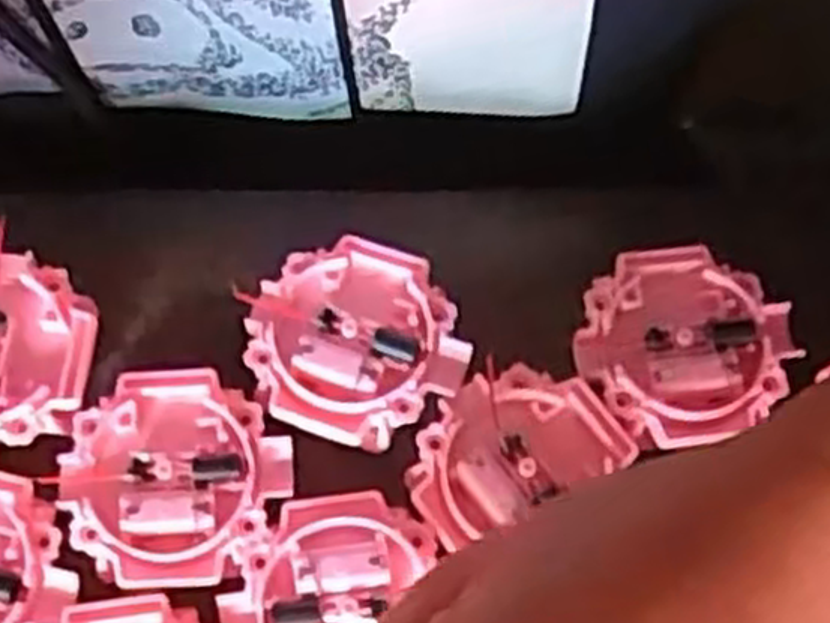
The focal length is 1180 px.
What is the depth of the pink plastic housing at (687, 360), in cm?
30.2
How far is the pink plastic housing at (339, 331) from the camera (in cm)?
29.8
